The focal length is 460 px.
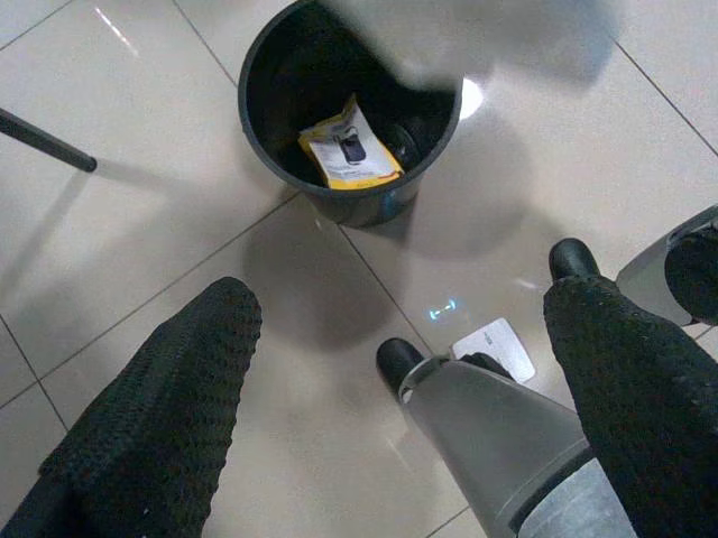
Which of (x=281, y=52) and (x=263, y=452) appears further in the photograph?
(x=263, y=452)

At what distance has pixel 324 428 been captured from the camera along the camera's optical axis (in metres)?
0.677

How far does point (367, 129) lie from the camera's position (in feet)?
2.124

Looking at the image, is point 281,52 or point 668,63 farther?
point 668,63

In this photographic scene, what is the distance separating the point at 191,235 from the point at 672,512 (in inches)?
29.17

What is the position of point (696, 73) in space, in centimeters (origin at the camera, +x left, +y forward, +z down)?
(-53.4, 72.7, -31.2)

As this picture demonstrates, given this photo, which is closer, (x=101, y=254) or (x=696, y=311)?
(x=696, y=311)

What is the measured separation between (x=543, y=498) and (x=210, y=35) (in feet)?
2.767

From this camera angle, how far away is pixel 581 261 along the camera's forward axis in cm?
67.7

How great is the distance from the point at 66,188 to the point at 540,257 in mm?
771

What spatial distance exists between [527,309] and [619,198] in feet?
0.746

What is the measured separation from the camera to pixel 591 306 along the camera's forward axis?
8.5 cm

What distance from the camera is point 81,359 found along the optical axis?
2.353ft

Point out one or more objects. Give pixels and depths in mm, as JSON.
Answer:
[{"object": "yellow packet", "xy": [347, 156], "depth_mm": 652}]

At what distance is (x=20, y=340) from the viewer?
72.5 centimetres

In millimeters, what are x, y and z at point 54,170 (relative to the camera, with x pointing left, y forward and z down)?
(514, 754, -162)

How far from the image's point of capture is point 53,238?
741mm

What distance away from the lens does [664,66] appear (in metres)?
0.730
